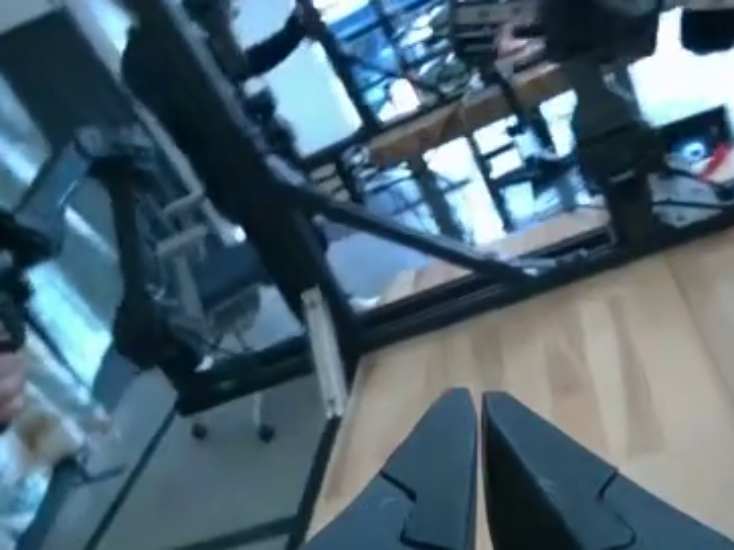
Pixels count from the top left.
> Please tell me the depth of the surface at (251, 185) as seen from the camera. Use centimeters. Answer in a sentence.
I'd say 74.6 centimeters.
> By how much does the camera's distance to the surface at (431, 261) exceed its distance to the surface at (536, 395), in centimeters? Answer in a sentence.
The surface at (431, 261) sits 35.9 centimeters further back.
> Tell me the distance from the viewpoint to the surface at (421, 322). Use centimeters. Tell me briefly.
About 80.7 centimeters from the camera.
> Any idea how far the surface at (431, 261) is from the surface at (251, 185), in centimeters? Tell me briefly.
Around 31.2 centimeters.
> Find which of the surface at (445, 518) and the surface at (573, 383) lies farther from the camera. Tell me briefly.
Probably the surface at (573, 383).
